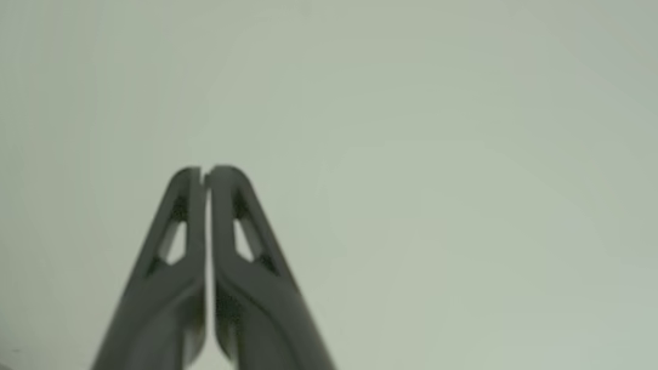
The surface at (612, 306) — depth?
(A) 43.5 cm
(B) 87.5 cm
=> (B)
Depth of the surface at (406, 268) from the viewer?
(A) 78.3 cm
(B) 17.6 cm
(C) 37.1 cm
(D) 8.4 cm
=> (A)
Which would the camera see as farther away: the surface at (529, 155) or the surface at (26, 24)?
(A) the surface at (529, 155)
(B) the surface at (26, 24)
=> (A)
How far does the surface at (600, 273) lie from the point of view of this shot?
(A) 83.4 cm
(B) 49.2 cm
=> (A)
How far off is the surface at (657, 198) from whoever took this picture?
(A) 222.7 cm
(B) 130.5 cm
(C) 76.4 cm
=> (C)
